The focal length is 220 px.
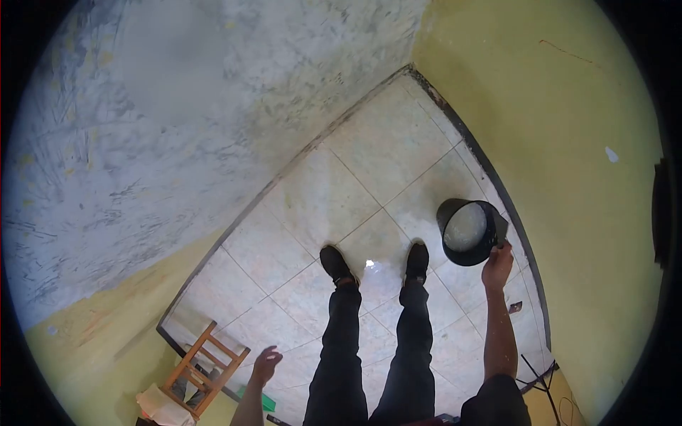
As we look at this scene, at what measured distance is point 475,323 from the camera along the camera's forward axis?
94.2 cm

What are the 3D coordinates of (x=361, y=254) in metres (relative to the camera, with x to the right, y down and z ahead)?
(0.110, 0.182, 0.959)

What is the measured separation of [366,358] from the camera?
1.141 meters

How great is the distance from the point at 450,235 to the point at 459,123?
43.5 cm

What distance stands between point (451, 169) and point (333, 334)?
0.781 metres

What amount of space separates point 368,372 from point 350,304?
806 mm

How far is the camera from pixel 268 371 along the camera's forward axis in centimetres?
46.3

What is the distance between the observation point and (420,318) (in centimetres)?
69.6

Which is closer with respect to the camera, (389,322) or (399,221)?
(399,221)

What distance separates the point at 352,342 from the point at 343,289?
22.8cm

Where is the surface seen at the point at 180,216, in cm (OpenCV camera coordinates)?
(-36.2, 0.7, 41.3)

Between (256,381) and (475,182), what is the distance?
1052 millimetres

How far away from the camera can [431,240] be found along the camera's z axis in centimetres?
87.7

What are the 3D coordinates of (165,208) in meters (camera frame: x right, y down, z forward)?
(-0.331, -0.009, 0.326)

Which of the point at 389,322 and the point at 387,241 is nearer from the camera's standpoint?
the point at 387,241

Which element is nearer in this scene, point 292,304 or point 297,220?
point 297,220

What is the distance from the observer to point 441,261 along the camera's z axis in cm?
89.2

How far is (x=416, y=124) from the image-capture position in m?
0.769

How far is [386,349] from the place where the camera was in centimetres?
109.5

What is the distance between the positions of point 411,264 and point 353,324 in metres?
0.335

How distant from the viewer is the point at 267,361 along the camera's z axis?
0.484m
